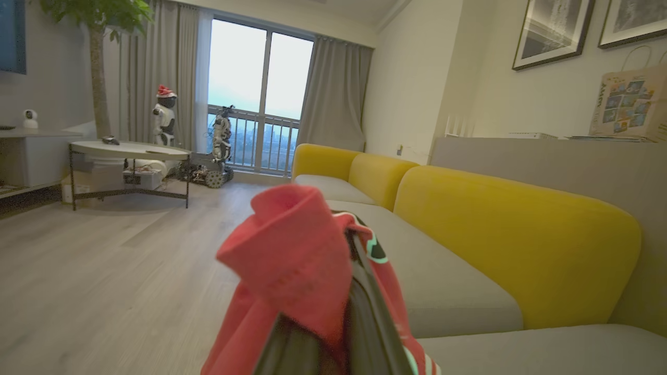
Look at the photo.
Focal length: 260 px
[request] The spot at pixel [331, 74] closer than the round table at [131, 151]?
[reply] Nope.
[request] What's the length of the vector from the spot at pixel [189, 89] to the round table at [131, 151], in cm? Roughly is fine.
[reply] Just about 179 cm.
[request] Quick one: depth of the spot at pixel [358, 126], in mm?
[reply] It's about 3538 mm away.
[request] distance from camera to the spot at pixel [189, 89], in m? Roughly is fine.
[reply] It's about 3.21 m away.
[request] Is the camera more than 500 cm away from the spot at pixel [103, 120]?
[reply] Nope.
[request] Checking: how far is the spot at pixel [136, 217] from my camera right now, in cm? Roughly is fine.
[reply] Somewhere near 183 cm.
